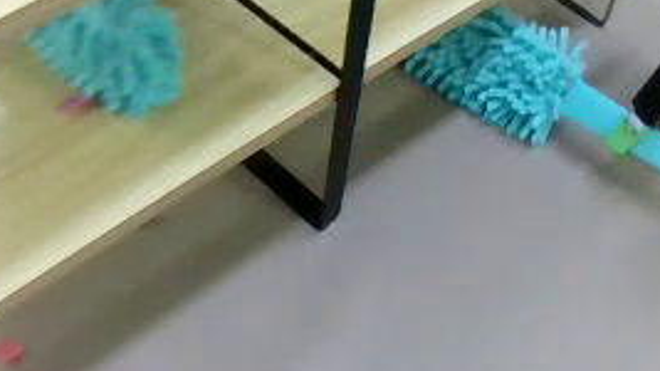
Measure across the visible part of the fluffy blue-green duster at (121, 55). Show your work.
True size ≈ 7.9 cm
Edges: (71, 81), (179, 27)
Size in pixels = √((179 − 71)² + (81 − 27)²) = 121 px
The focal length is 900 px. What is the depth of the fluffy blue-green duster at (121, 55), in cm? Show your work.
Depth = focal length × true size ÷ size in pixels = 900 × 7.9 ÷ 121 = 58.8 cm
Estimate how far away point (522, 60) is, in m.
0.744
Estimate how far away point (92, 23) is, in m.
0.553
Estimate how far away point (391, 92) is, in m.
0.807
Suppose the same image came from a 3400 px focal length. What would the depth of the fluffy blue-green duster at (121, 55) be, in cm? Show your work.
Depth = focal length × true size ÷ size in pixels = 3400 × 7.9 ÷ 121 = 222.0 cm
